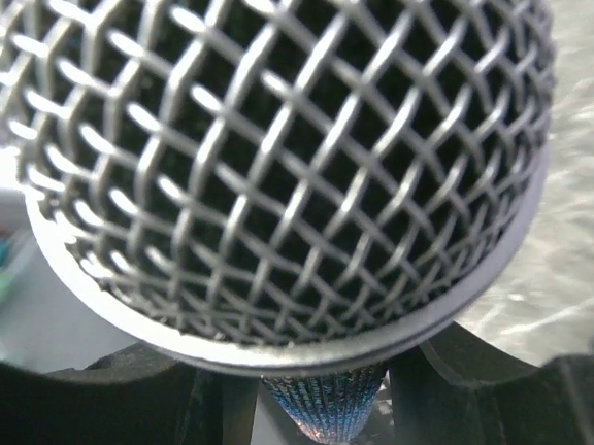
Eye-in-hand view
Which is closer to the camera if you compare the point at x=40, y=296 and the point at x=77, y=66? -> point at x=77, y=66
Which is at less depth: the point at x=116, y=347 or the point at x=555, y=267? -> point at x=555, y=267
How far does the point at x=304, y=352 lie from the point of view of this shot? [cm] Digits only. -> 6.3
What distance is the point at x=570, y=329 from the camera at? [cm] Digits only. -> 32.9
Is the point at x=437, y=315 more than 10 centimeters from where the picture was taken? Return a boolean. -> false
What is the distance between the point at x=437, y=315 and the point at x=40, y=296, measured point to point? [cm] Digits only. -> 82.5
